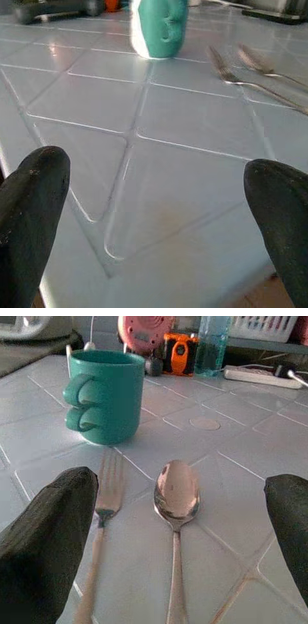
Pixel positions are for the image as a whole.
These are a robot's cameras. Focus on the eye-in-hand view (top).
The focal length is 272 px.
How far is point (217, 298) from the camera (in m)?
0.117
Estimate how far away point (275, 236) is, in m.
0.080
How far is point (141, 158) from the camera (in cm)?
19.7
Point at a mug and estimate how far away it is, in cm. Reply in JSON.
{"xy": [159, 21], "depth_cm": 33.7}
